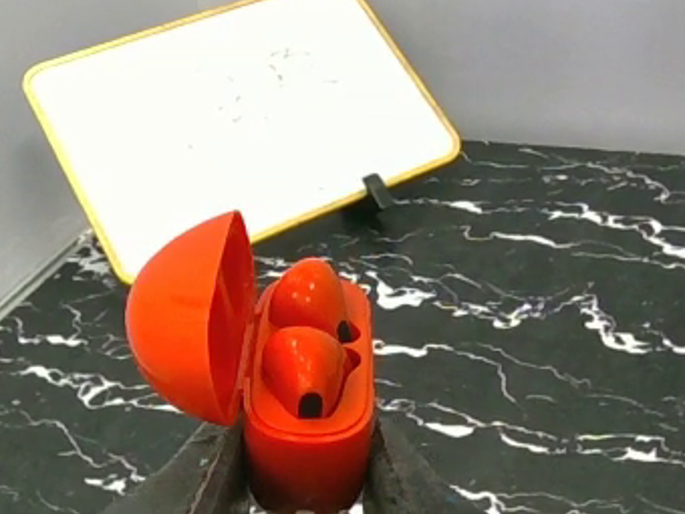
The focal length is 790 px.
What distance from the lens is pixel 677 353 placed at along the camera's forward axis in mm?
470

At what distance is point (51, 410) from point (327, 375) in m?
0.43

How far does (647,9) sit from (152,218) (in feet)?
1.40

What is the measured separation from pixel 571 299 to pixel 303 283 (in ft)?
1.38

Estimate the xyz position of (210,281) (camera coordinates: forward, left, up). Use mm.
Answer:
(118, 20, -4)

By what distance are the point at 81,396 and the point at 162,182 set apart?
6.93 inches

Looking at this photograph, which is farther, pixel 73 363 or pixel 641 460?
pixel 73 363

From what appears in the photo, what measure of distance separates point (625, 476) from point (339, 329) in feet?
1.04

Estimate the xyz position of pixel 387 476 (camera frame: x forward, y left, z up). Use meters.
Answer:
(0.109, -0.006, -0.031)

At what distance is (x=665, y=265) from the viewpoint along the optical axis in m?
0.54

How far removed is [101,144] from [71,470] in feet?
0.85

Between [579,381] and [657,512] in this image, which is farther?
[579,381]

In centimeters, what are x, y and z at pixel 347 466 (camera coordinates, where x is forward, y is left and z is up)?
(11.8, -0.1, -3.2)

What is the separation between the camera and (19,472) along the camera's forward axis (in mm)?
457

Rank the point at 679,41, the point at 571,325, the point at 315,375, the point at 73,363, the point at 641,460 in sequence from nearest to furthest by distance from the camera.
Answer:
the point at 315,375
the point at 641,460
the point at 571,325
the point at 73,363
the point at 679,41

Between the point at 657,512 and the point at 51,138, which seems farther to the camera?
the point at 51,138

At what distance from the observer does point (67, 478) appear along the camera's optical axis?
44.7 centimetres

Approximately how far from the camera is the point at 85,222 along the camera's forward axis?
719 millimetres

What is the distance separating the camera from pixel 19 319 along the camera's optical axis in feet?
1.94

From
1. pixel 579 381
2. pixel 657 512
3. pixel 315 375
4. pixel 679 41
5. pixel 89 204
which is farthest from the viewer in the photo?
pixel 679 41

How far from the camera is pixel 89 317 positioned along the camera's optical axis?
58.2 cm

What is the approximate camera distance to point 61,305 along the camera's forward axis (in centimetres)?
60.1

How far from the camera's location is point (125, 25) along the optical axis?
2.485 ft
